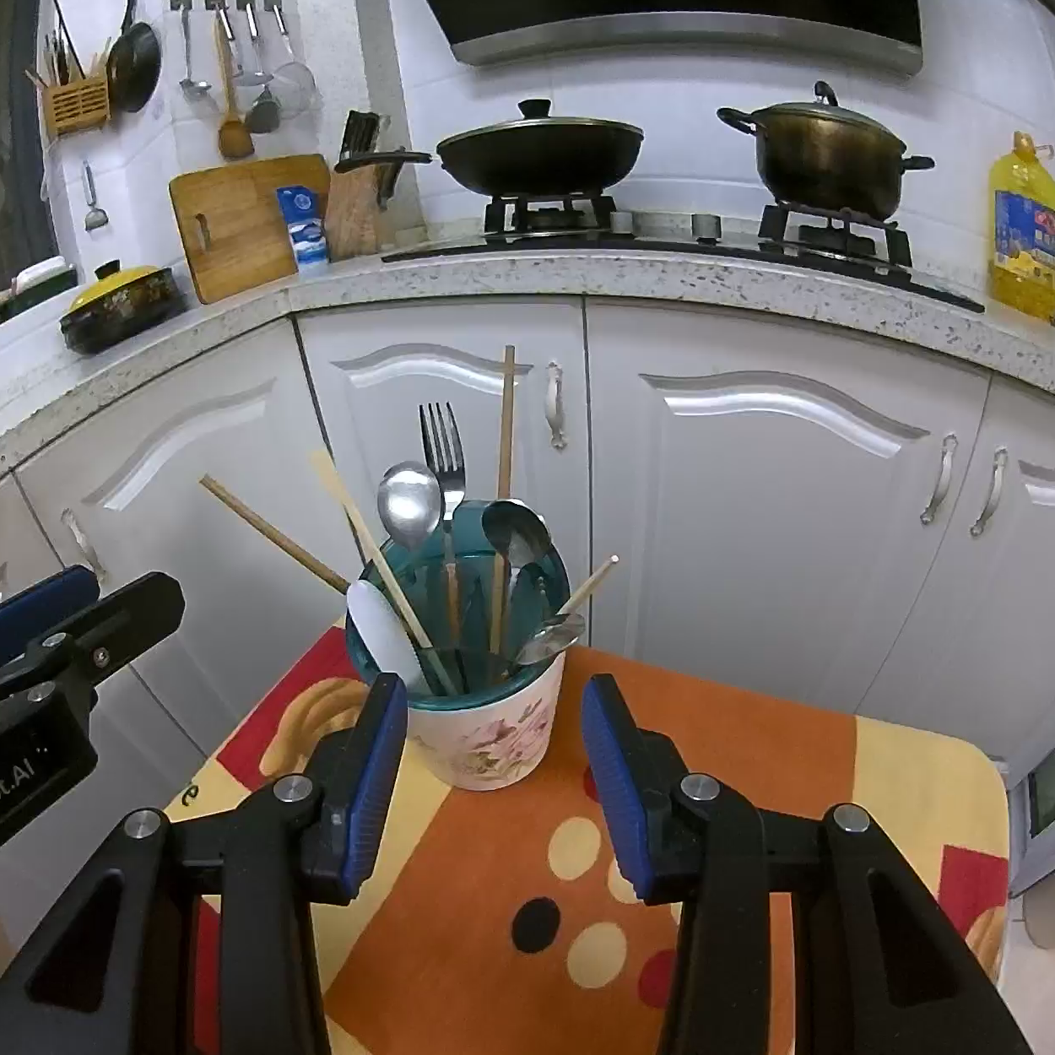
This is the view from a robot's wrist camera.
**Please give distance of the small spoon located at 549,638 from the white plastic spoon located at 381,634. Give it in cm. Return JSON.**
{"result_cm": 8.0}

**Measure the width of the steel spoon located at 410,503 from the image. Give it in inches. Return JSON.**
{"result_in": 1.6}

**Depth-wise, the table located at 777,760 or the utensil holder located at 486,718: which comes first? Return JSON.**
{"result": "utensil holder"}

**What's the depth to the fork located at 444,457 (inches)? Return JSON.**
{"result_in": 11.8}

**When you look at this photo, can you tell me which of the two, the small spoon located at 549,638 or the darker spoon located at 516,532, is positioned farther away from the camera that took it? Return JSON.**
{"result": "darker spoon"}

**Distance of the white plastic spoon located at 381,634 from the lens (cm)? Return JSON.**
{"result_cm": 23.6}

